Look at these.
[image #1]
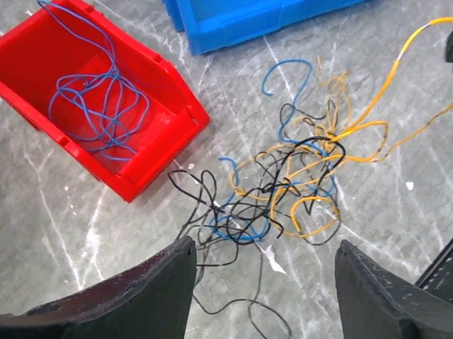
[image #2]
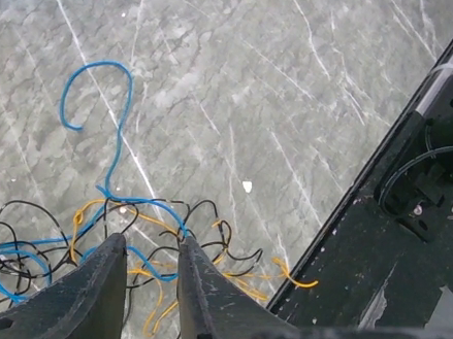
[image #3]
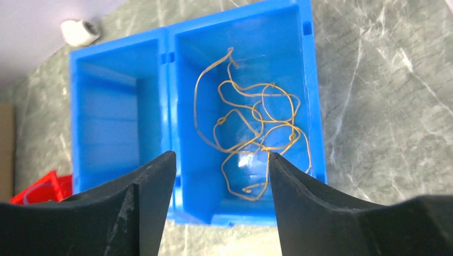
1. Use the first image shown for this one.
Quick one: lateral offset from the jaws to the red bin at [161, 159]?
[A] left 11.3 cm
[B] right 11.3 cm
[A] left 11.3 cm
